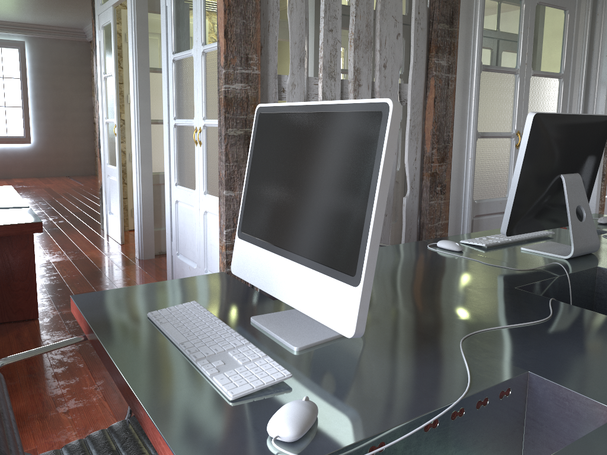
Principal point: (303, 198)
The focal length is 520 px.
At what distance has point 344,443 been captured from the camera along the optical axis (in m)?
0.73

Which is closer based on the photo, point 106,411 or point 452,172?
point 106,411

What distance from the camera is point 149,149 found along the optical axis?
437 centimetres

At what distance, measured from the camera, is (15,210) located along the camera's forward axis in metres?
2.99

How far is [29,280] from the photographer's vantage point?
3.06 metres

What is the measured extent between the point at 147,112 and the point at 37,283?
61.5 inches

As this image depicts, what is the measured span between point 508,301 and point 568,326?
0.17m

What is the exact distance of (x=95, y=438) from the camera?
122 cm

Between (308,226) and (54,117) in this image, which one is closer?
(308,226)

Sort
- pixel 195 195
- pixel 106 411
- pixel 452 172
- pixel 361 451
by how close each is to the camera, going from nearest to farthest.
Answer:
pixel 361 451 < pixel 106 411 < pixel 452 172 < pixel 195 195

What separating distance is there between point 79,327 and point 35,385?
663 millimetres

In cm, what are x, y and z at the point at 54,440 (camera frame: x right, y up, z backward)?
(-92, -90, -194)

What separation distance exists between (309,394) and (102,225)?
525 centimetres

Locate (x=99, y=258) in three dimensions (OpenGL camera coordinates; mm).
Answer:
(-1742, -517, -4490)

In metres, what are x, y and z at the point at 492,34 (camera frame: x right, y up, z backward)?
(1.16, 1.01, -3.24)

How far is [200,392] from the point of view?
86cm

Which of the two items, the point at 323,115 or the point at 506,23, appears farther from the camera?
the point at 506,23

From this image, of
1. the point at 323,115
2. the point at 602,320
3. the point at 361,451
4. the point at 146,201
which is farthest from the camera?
the point at 146,201

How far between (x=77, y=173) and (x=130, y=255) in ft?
24.2

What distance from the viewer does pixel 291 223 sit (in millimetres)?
1092

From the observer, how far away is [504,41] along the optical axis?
3.31 m

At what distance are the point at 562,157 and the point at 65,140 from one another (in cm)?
1090

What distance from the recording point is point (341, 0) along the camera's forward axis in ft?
8.43
